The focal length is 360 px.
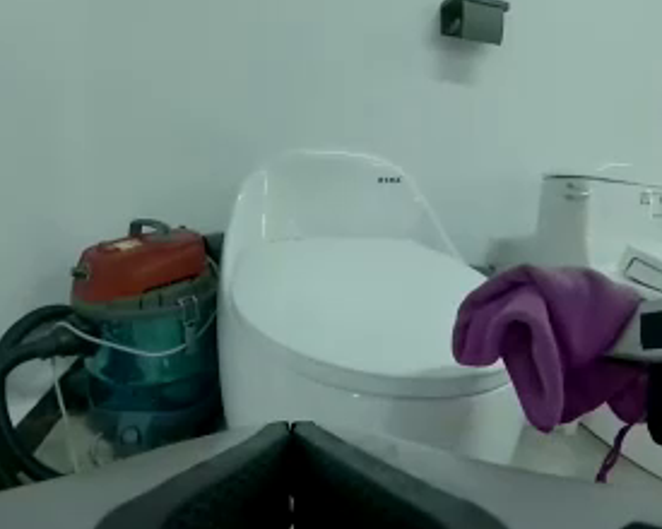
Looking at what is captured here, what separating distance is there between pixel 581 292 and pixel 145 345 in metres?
0.686

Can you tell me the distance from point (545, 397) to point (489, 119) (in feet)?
3.568

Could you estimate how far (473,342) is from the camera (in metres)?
0.226

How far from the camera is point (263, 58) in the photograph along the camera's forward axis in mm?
918

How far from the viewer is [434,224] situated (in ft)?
2.341

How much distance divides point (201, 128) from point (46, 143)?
0.411m

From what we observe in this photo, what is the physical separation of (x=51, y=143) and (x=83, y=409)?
685 millimetres

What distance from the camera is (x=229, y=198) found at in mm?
1003

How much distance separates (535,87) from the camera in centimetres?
106.8

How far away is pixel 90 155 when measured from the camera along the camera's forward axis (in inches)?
35.22

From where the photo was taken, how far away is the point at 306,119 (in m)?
0.983

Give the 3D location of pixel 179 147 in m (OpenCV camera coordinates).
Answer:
(-0.425, -0.332, 0.941)

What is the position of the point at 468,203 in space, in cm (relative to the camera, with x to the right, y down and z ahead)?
(43.7, -19.2, 112.4)

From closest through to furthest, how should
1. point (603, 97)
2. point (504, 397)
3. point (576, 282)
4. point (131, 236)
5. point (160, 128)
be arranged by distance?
point (576, 282) < point (504, 397) < point (131, 236) < point (160, 128) < point (603, 97)

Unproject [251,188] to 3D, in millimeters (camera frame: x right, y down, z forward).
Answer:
(-147, -142, 658)

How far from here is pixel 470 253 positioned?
1167mm

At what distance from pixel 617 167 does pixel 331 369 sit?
3.324 ft

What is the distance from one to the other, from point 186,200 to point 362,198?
21.44 inches

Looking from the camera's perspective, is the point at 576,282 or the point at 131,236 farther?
the point at 131,236

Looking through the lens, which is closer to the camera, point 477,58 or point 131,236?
point 131,236

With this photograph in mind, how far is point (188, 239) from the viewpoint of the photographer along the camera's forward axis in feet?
2.469

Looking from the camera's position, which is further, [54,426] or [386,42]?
[386,42]

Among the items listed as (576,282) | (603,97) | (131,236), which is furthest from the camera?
(603,97)
